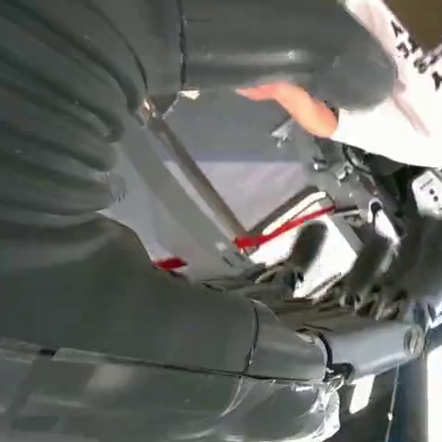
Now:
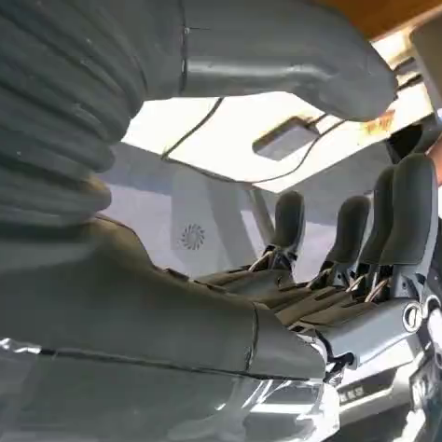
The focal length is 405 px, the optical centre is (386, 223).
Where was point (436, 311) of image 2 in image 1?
[381, 212]
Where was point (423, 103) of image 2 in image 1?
out of view
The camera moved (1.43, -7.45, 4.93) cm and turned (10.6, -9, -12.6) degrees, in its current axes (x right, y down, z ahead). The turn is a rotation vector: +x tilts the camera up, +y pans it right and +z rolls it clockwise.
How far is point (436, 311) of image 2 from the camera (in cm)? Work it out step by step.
In image 1: (381, 212)
Lens distortion: small
With the camera's turn undone = (381, 212) rotated by (-10.6, 9, 12.6) degrees = (439, 294)
Disparity in y = 294 - 311 = -17 px
Pixels from centre = 294 - 223 = 71 px
Depth = (focal length · move down - pixels from centre · move ahead) / disparity = (405 · (-7.45) - 71 · 4.93) / (-17) = (-3017.25 - 350.03) / (-17) = -3367.28 / (-17) = 198.1 cm
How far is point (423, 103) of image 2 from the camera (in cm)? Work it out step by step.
In image 1: out of view, so can't triangulate
Depth ≈ 65.9 cm
